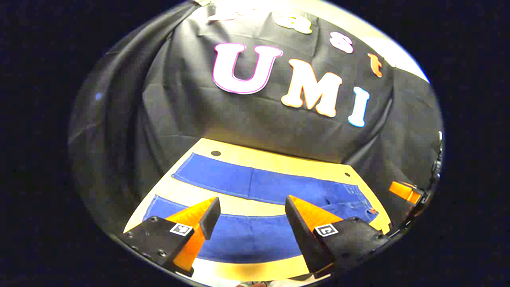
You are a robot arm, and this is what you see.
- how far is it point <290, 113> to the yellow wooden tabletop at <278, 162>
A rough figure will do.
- 28cm or so.
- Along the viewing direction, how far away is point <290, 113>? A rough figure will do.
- 58cm or so.
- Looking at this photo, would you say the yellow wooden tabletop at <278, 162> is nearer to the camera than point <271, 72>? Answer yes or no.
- no
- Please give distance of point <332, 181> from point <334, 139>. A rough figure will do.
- I'd say 28cm.
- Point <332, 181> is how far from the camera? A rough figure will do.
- 53cm, roughly.
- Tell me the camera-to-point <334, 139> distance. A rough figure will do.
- Approximately 64cm.
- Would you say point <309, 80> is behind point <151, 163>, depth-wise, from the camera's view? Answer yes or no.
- no
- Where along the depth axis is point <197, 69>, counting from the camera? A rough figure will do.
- It's 46cm away.
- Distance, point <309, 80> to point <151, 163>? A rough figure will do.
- Estimated: 107cm.
